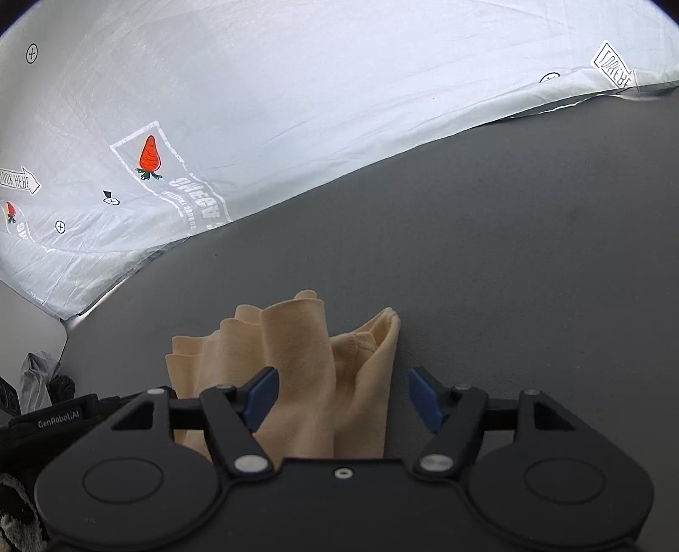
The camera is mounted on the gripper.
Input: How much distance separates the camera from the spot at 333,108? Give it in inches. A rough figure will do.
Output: It's roughly 11 inches from the lens.
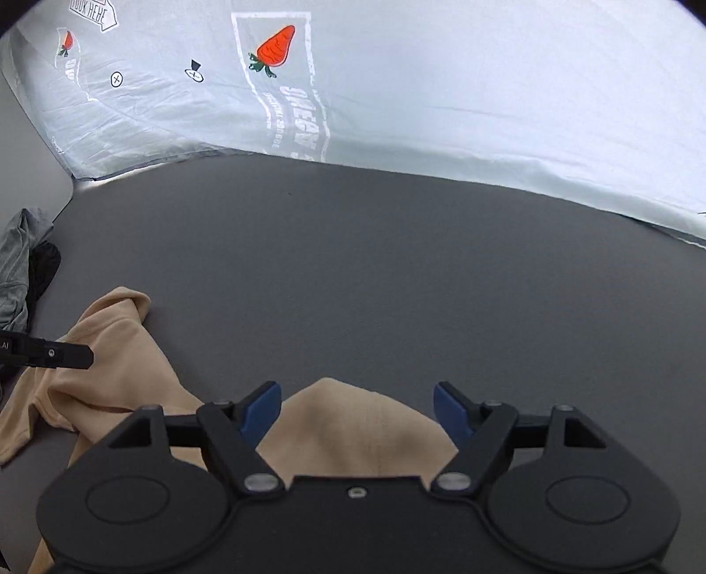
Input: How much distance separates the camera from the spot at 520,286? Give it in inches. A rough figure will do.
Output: It's roughly 10 inches from the lens.
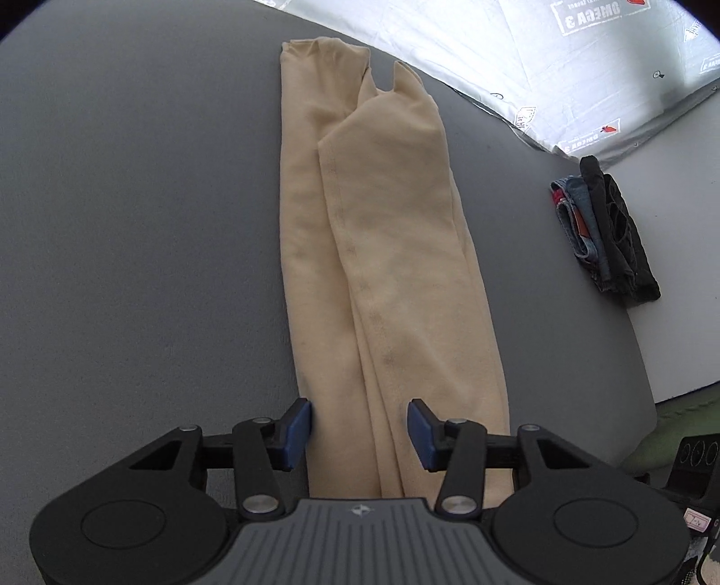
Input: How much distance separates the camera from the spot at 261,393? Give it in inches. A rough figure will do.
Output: It's roughly 6 inches from the lens.
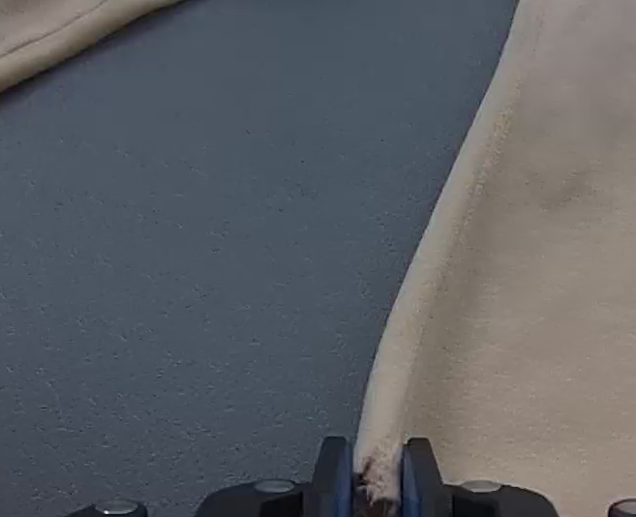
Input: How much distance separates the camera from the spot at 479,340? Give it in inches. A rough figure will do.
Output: It's roughly 7 inches from the lens.
